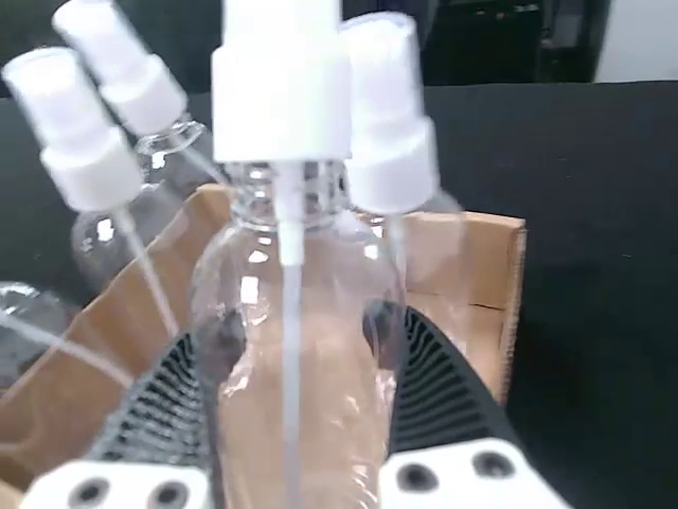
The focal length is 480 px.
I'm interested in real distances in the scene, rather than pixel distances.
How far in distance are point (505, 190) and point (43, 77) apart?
243mm

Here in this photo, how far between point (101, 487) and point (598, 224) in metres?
0.253

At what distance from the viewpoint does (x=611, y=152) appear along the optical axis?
11.63 inches

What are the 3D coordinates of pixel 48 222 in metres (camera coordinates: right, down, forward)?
(-0.196, -0.018, 0.333)

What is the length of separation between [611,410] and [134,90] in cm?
20.0

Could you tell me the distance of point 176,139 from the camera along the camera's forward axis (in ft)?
0.558

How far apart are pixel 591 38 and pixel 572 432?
1.578m

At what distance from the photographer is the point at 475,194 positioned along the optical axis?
0.946 ft

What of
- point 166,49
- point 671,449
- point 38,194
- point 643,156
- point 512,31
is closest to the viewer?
point 671,449

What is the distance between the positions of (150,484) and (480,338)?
16.5cm

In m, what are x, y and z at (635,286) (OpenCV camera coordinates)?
(0.136, 0.017, 0.218)

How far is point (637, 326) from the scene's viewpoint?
0.664 feet

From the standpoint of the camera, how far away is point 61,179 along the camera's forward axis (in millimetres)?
127

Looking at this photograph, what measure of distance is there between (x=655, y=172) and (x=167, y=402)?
0.955ft

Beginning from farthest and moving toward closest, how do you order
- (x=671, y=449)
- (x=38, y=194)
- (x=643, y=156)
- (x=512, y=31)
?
(x=512, y=31), (x=38, y=194), (x=643, y=156), (x=671, y=449)

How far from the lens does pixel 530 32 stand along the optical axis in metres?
1.271

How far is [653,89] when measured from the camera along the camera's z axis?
1.102ft

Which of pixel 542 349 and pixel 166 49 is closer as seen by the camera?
pixel 542 349

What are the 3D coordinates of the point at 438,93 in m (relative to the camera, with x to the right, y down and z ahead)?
(0.084, -0.123, 0.385)

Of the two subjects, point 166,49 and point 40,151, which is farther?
point 166,49

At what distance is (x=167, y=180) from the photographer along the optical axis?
17.4cm

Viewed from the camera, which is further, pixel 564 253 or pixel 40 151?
pixel 40 151

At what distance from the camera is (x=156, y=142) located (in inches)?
6.56
